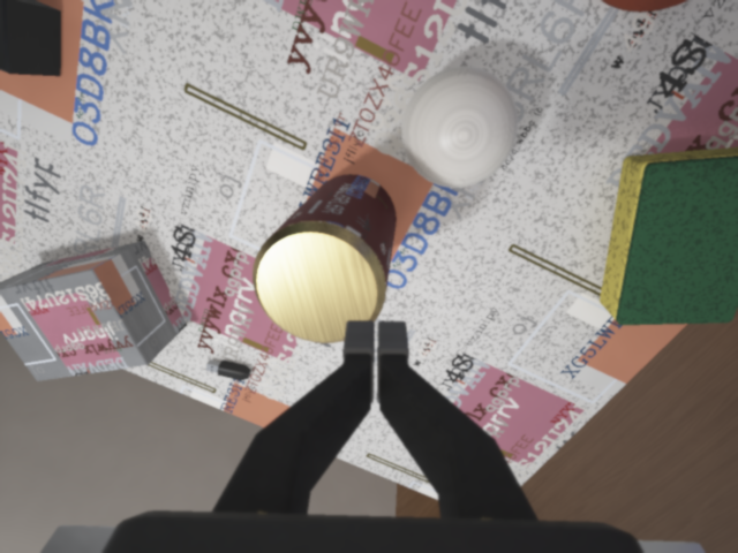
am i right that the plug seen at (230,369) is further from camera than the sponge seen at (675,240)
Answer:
yes
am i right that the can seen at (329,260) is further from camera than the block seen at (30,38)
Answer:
no
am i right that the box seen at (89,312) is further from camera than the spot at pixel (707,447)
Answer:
no
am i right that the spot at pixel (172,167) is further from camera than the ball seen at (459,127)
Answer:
yes
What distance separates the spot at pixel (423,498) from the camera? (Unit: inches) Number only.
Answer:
54.6
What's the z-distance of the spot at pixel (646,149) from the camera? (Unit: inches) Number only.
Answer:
10.0
